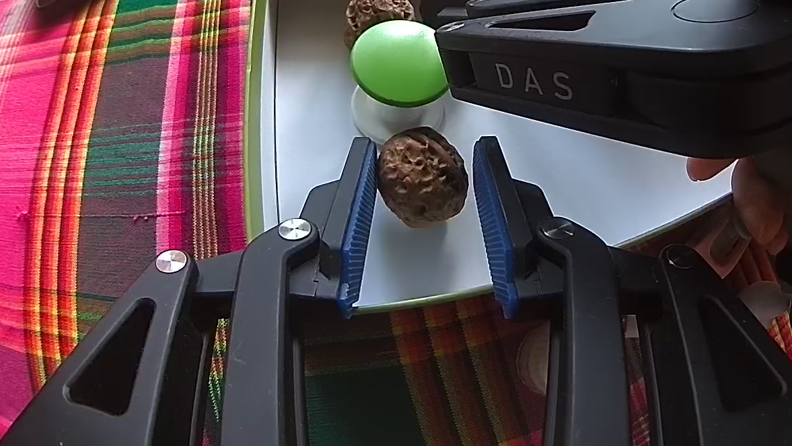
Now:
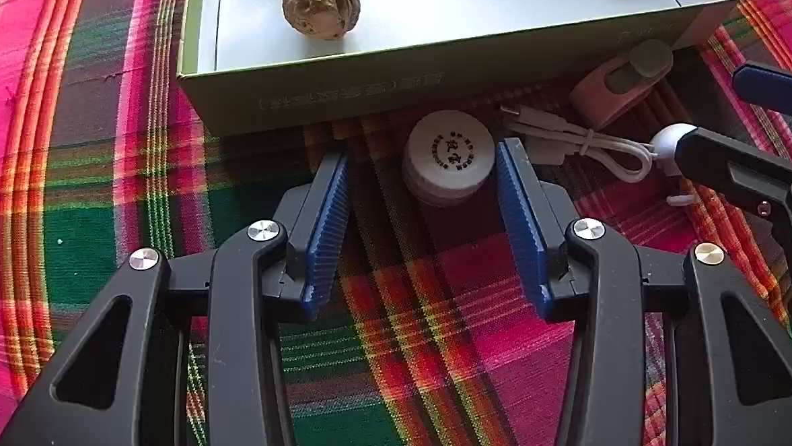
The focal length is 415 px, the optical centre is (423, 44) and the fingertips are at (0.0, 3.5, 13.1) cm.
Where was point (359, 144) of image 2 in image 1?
[449, 332]
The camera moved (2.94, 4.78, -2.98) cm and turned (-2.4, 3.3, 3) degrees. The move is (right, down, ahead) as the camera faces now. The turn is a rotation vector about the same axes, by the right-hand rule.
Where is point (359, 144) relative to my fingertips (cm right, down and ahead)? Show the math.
Same point in image 1: (449, 332)
Lens distortion: too large to triangulate
Depth ≈ 13.7 cm
Right of the camera = (x − centre x) × depth / focal length = (359 − 423) × 13.7 / 415 = -2.1 cm
Down from the camera = (y − centre y) × depth / focal length = (144 − 44) × 13.7 / 415 = 3.3 cm
From the fingertips = (right, down, depth) − fingertips = (-2.1, 3.3, 13.7) − (0.0, 3.5, 13.1) = (-2.1, -0.2, 0.6) cm
If I closed now, would that point be between the fingertips? maybe
